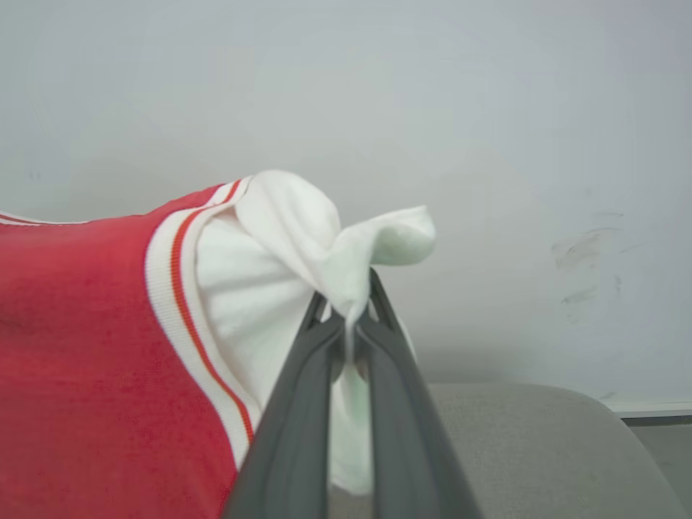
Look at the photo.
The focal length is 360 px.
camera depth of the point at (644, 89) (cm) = 36.8
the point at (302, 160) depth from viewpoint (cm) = 43.2
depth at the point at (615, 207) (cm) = 44.5
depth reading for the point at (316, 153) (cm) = 42.8
